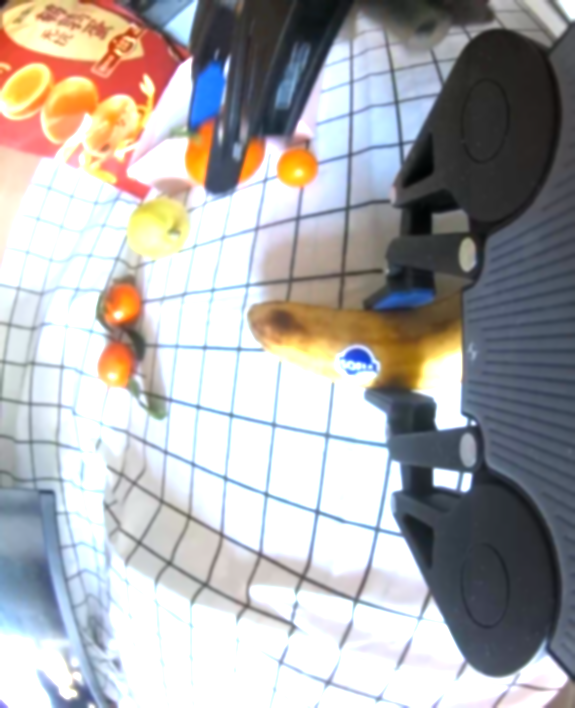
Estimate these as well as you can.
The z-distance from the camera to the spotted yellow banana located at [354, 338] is 13.6 centimeters.
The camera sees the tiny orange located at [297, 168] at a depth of 20.0 centimeters.
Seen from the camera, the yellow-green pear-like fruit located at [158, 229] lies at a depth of 25.4 centimeters.
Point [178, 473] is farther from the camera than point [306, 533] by 7.5 centimeters.
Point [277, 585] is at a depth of 17.8 centimeters.
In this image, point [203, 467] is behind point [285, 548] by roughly 5.2 centimeters.
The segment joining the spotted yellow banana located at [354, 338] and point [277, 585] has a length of 16.6 centimeters.
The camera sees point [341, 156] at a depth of 20.6 centimeters.
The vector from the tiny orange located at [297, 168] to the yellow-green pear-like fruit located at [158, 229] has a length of 13.2 centimeters.
